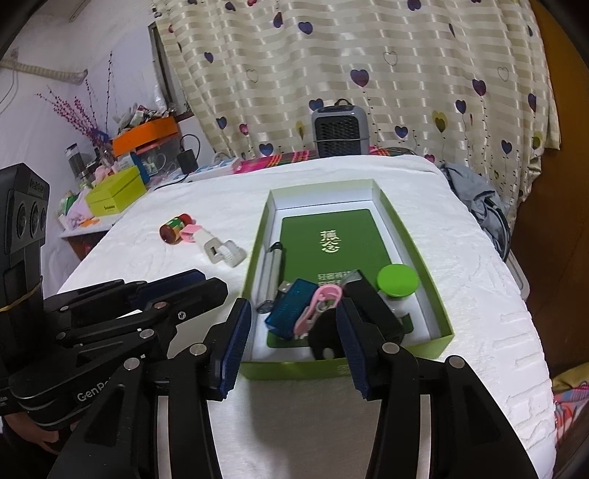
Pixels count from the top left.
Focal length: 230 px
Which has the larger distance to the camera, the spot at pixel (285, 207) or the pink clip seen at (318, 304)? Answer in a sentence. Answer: Of the pair the spot at pixel (285, 207) and the pink clip seen at (318, 304), the one farther out is the spot at pixel (285, 207).
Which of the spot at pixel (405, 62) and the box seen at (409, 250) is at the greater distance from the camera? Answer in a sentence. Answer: Comparing the box seen at (409, 250) and the spot at pixel (405, 62), the more distant object is the spot at pixel (405, 62).
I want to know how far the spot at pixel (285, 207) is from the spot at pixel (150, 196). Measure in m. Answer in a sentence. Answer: A straight line from the spot at pixel (285, 207) to the spot at pixel (150, 196) would be 0.441 metres long.
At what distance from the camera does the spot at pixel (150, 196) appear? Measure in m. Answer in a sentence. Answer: In this image, the depth of the spot at pixel (150, 196) is roughly 0.536 metres.
